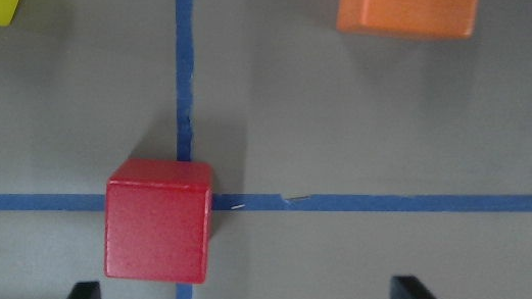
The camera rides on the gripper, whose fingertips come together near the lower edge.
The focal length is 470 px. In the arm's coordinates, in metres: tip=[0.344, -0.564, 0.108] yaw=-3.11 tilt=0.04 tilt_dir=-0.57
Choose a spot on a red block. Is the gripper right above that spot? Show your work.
Red block: at (158, 200)
Where the gripper would land: (236, 207)
Offset right in the picture ≈ -0.038 m
Offset up in the picture ≈ 0.016 m
Picture right, in the arm's axes = (cos(yaw), sin(yaw)) = (cos(-3.11), sin(-3.11)) = (-1.000, -0.032)
Picture up, in the arm's axes = (-sin(yaw), cos(yaw)) = (0.032, -1.000)
Move = offset right × picture right + offset up × picture up = -0.038 × (-1.000, -0.032) + 0.016 × (0.032, -1.000) = (0.039, -0.015) m
Target = tip + move = (0.344, -0.564) + (0.039, -0.015) = (0.383, -0.579) m
Length of the move = √(0.039² + (-0.015)²) = 0.042 m
Lined up (within 0.02 m)? 0.042 ≥ 0.02, so no
